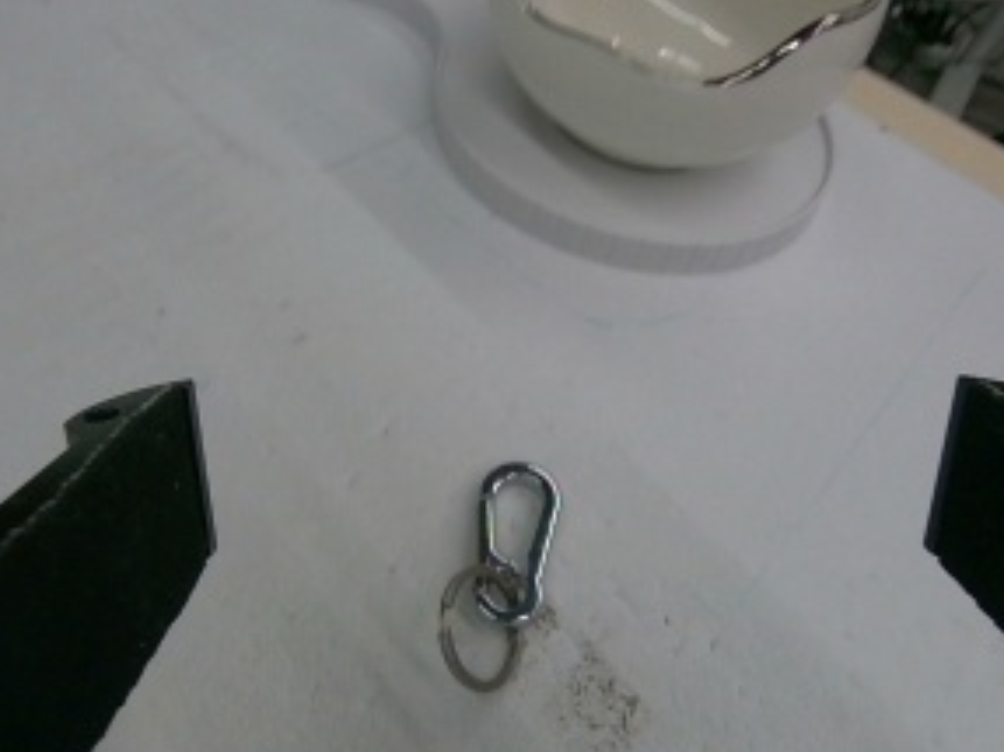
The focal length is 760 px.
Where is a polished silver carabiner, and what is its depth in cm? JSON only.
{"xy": [508, 613], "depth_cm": 19.5}
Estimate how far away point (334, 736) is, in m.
0.175
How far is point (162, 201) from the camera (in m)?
0.264
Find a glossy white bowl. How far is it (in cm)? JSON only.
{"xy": [673, 26], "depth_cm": 29.8}
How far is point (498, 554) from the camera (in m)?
0.205
